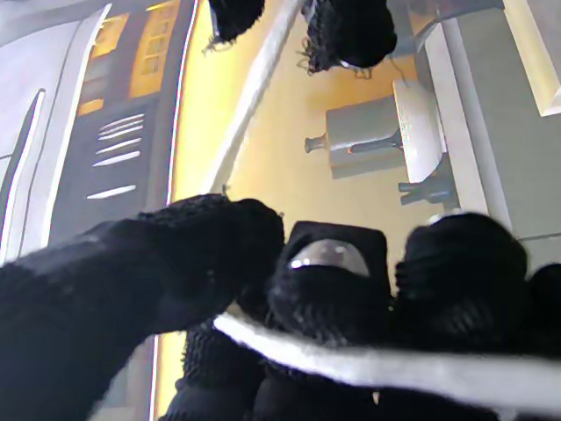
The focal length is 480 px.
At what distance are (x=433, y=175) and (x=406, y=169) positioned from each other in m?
0.031

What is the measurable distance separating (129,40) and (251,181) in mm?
380

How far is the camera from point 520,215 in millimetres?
468

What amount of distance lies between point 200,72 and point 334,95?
0.716ft

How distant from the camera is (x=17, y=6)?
3.306 ft

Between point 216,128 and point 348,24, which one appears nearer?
point 348,24

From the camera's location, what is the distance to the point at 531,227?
0.461 m

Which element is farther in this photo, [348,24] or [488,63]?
[488,63]

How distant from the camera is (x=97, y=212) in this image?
0.695 meters

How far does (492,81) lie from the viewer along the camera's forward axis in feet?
1.748

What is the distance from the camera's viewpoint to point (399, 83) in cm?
58.4

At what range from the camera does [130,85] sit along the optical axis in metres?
0.768

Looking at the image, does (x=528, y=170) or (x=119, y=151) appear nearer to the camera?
(x=528, y=170)

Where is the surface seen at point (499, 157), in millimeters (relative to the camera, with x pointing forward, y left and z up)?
(500, -236, 56)

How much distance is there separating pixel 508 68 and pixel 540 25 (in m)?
0.057

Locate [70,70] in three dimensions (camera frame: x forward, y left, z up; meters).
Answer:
(0.843, 0.361, 0.241)

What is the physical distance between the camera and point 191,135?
26.58 inches

